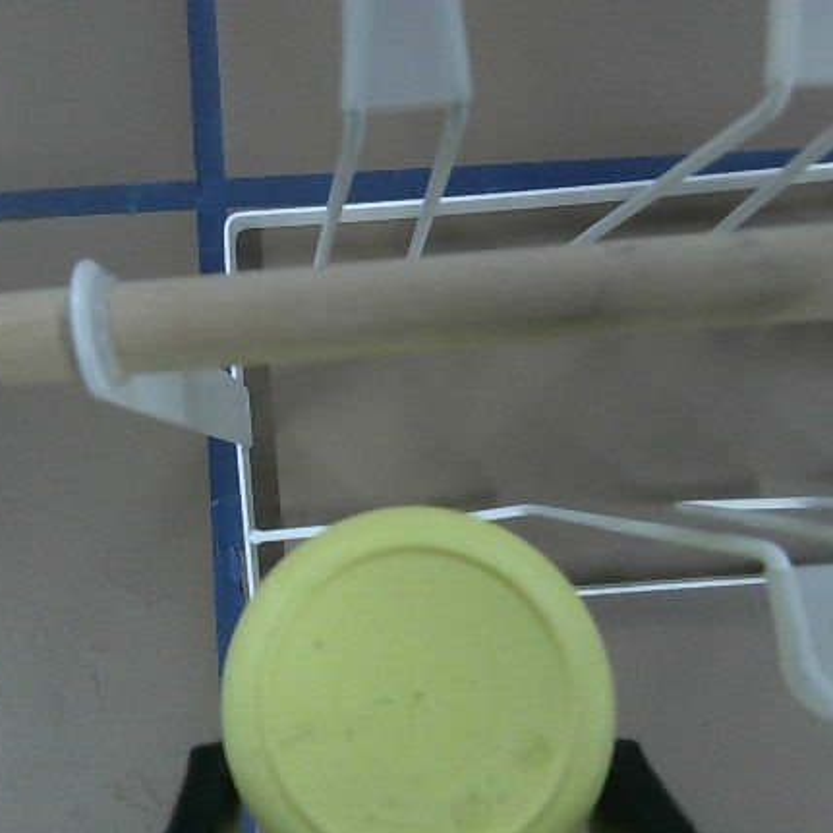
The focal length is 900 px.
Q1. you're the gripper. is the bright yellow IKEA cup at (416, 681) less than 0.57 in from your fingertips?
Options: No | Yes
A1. No

